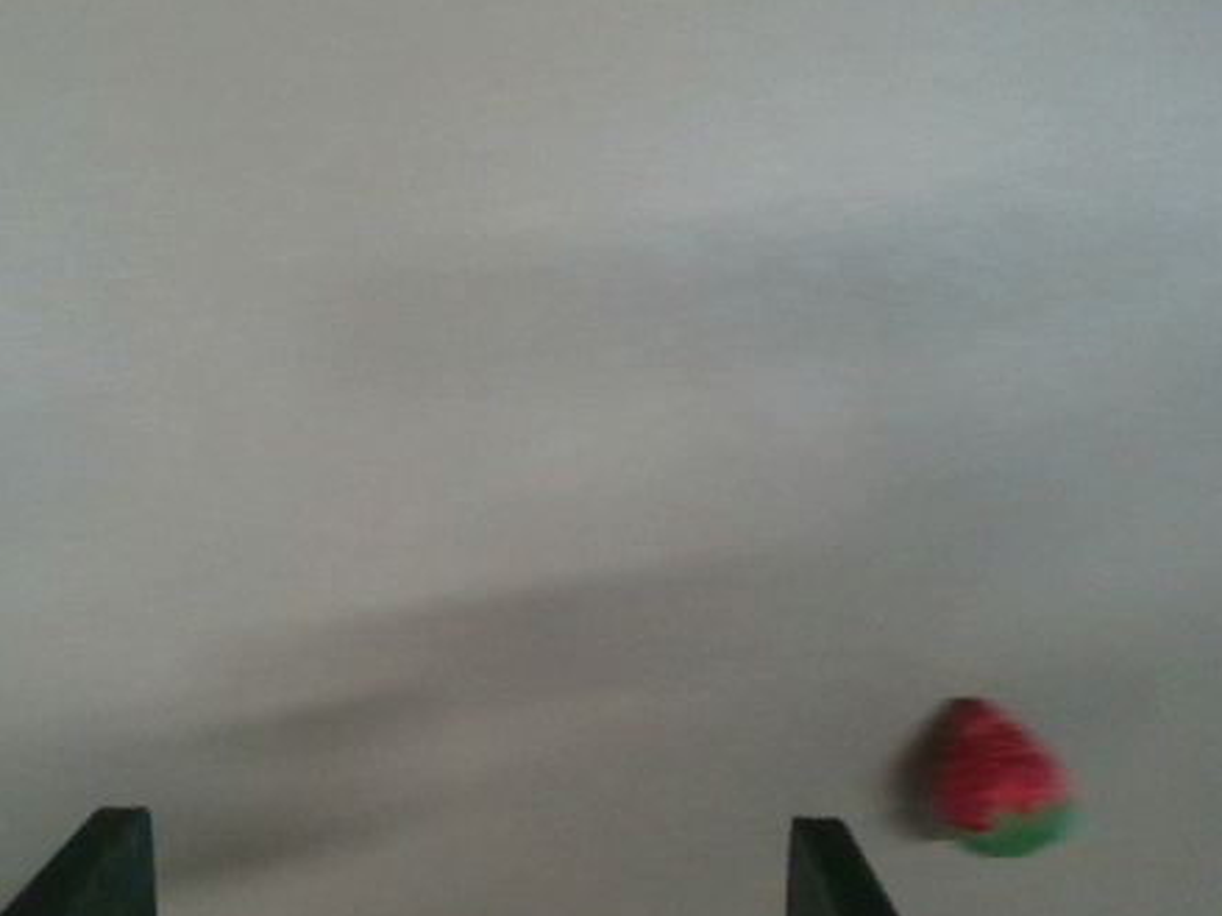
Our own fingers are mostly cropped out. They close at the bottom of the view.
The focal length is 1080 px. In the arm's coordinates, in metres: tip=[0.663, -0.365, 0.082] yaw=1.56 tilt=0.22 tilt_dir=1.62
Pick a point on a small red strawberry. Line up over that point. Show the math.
Small red strawberry: pixel (997, 792)
Where the gripper would land: (416, 714)
Offset right in the image ~ 0.134 m
Offset up in the image ~ -0.025 m
Image right, in the arm's axes = (cos(yaw), sin(yaw)) = (cos(1.56), sin(1.56)) = (0.011, 1.000)
Image up, in the arm's axes = (-sin(yaw), cos(yaw)) = (-1.000, 0.011)
Move = offset right * image right + offset up * image up = 0.134 * (0.011, 1.000) + (-0.025) * (-1.000, 0.011) = (0.026, 0.134) m
New position = tip + move = (0.663, -0.365) + (0.026, 0.134) = (0.689, -0.231) m
Distance to move = sqrt(0.026**2 + 0.134**2) = 0.136 m
Lined up to begin with (within 0.02 m)? 0.136 >= 0.02, so no
